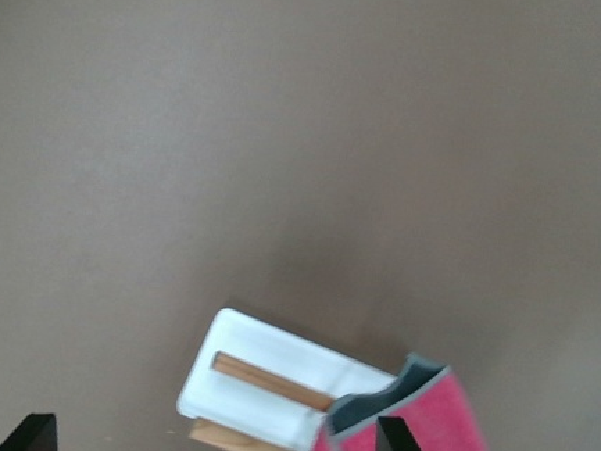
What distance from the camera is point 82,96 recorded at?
46.5cm

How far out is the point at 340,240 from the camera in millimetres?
520

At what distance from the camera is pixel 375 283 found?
20.81 inches

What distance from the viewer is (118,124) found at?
0.472 metres

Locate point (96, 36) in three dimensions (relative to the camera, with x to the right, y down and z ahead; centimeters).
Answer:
(-18.4, -17.0, 46.6)

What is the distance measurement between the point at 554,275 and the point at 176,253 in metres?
0.381

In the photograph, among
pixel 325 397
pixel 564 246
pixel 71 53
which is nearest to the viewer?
pixel 325 397

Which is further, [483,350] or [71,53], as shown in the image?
[483,350]

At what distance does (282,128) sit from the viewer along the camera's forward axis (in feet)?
1.657

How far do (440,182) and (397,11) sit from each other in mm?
171

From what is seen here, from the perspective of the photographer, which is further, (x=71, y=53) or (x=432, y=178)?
(x=432, y=178)

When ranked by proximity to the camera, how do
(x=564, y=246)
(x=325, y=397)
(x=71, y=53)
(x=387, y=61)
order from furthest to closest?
(x=564, y=246) → (x=387, y=61) → (x=71, y=53) → (x=325, y=397)

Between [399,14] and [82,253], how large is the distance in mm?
375

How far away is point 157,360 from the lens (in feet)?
1.591

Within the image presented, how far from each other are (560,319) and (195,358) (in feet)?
1.219

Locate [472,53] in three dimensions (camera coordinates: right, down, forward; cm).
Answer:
(16.9, -17.0, 54.5)

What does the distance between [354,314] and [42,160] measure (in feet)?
1.057

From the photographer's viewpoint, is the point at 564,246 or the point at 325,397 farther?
the point at 564,246

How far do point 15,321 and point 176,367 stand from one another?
14.9 centimetres

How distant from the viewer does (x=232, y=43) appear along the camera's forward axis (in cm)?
49.3

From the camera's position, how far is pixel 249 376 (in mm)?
400

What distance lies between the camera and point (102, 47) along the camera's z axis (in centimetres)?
46.8

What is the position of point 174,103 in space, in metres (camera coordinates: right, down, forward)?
(-0.116, -0.112, 0.483)
